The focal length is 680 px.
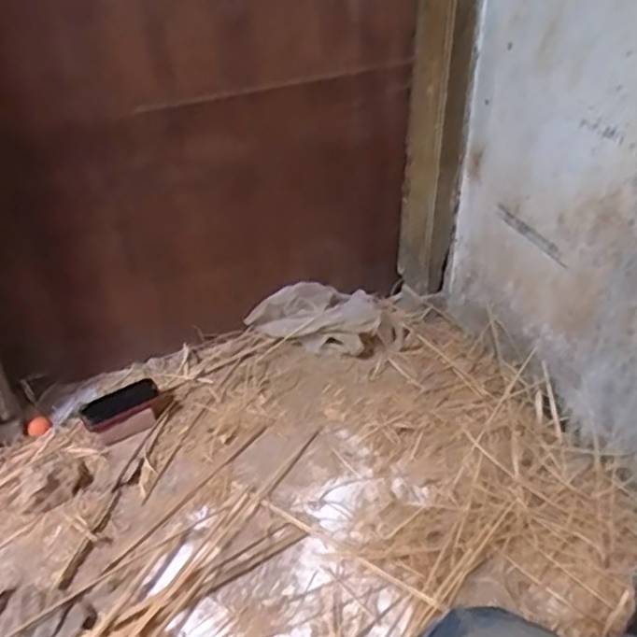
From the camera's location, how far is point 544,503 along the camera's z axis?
103.0cm

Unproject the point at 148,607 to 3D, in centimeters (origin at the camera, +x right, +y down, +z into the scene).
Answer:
(-23.2, 39.4, 92.3)

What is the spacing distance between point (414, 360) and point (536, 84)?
1.794 feet

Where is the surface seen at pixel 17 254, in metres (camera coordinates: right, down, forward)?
(-0.495, -0.105, 1.114)

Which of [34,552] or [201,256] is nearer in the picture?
[34,552]

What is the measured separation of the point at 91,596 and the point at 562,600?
0.655 meters

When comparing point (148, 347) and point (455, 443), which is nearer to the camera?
point (455, 443)

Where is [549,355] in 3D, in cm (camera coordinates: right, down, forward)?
(39.4, 6.3, 115.5)

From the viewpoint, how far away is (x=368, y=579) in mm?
965

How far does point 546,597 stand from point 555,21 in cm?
80.8

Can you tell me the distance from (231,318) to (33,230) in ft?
1.328

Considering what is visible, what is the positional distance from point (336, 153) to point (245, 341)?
0.409m

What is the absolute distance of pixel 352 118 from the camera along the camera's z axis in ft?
4.075

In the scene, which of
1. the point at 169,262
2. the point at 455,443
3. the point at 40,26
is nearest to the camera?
the point at 40,26

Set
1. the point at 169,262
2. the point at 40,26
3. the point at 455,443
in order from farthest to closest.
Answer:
the point at 169,262 > the point at 455,443 > the point at 40,26

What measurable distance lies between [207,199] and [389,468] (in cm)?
57.2

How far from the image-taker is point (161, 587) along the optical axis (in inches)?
37.59

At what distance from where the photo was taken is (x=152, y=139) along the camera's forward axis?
111.3 centimetres

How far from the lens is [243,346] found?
1360 mm

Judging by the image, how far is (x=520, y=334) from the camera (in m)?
1.210

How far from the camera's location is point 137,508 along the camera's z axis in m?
1.069

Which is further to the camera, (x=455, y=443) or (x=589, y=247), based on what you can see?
(x=455, y=443)

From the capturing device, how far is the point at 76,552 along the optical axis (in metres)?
1.002
